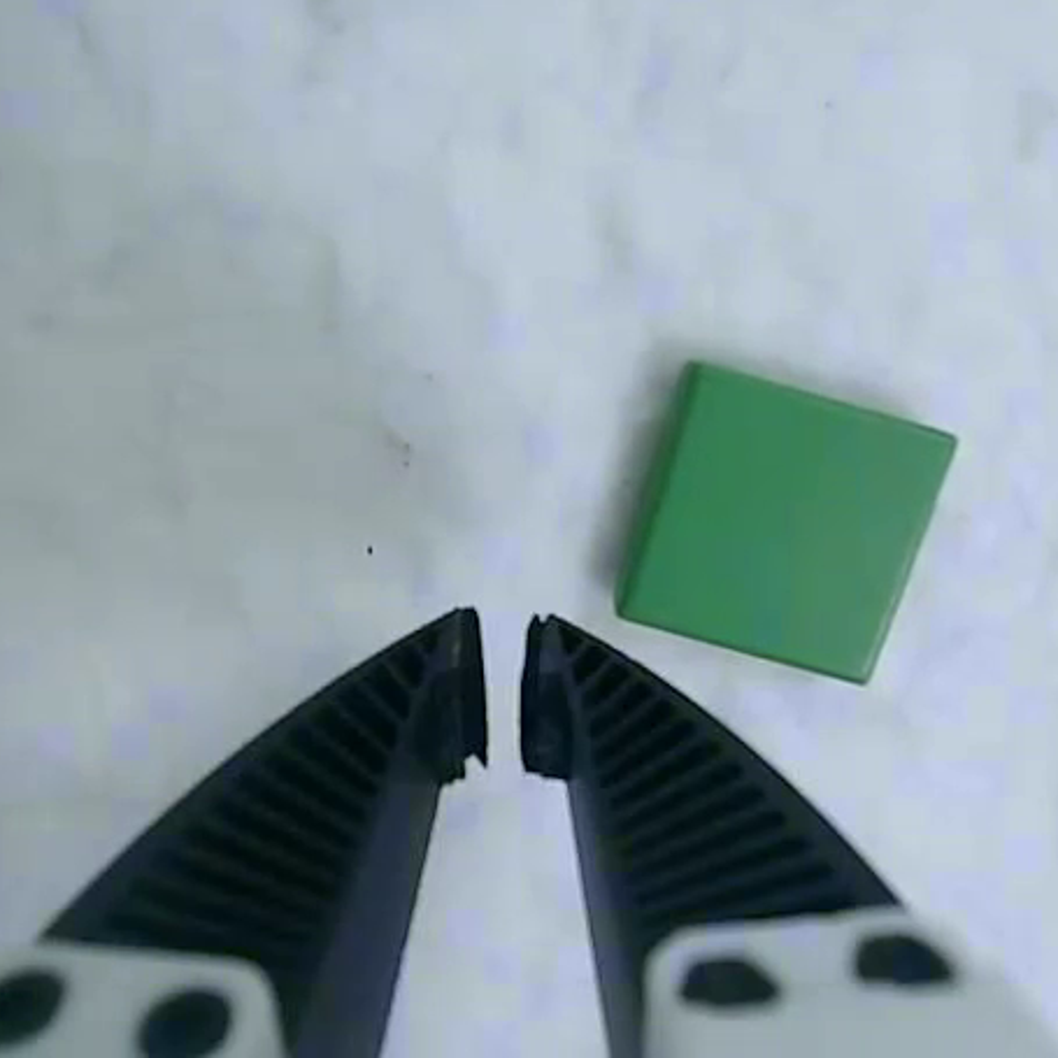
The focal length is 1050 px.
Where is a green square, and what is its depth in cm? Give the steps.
Location: (789, 524)
Endpoints: (640, 483), (912, 561)
Size in pixels = √((912 - 640)² + (561 - 483)²) = 283 px
True size ≈ 3.7 cm
Depth = focal length × true size / size in pixels = 1050 × 3.7 / 283 = 13.7 cm
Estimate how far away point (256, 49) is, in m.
0.135
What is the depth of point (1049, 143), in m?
0.135
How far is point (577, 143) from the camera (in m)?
0.136
